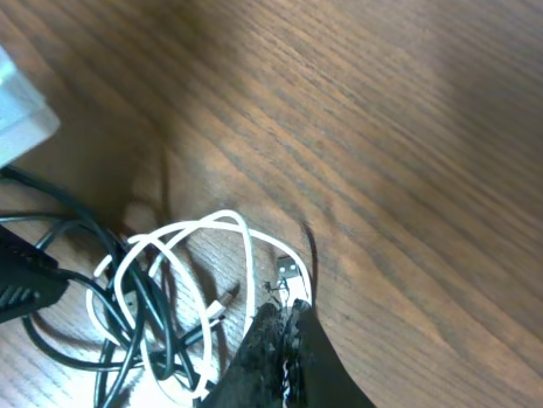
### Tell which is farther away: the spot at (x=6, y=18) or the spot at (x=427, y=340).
spot at (x=6, y=18)

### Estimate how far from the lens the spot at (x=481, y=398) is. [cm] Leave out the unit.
20.3

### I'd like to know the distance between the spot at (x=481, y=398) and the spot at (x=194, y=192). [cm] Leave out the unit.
19.6

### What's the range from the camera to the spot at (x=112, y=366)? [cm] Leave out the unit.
20.6

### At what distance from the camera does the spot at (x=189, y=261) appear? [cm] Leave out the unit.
21.8

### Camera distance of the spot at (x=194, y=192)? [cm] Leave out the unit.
22.3

